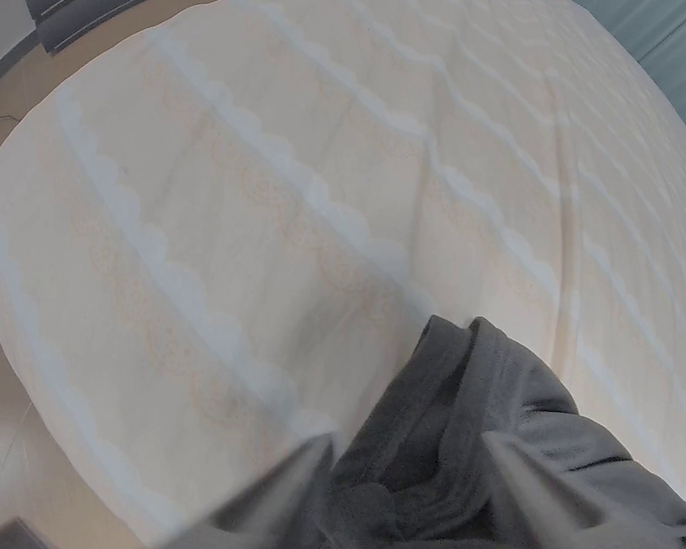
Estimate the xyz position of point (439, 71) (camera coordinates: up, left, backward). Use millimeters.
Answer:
(165, -69, -190)

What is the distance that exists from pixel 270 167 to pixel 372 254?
0.228 feet

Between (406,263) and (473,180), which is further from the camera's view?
(473,180)

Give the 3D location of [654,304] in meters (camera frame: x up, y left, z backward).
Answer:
(-0.022, -0.283, -0.158)

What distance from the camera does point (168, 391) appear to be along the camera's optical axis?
10.6 cm

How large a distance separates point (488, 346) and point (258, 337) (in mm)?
101

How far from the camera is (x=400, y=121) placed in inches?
6.50

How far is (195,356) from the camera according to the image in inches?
4.39

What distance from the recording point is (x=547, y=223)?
0.16 meters

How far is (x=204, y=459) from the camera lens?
10.0cm

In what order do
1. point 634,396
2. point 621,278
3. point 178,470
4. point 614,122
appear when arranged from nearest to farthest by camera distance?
point 178,470 < point 634,396 < point 621,278 < point 614,122

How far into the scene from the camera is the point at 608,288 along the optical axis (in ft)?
0.50

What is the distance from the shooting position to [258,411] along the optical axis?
0.11 metres

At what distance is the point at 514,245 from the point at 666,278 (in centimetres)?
23.0

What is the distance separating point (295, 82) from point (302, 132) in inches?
1.80

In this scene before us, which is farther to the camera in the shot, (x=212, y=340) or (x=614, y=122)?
(x=614, y=122)

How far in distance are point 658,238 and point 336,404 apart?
14.41 inches

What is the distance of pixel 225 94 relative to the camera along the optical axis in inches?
6.00

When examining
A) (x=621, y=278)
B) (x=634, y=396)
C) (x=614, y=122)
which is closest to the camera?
(x=634, y=396)

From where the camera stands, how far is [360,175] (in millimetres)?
149

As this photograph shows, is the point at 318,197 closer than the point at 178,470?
No

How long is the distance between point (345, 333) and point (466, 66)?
0.821 feet

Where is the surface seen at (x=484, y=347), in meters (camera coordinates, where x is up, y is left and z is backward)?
(-0.033, -0.063, -0.113)
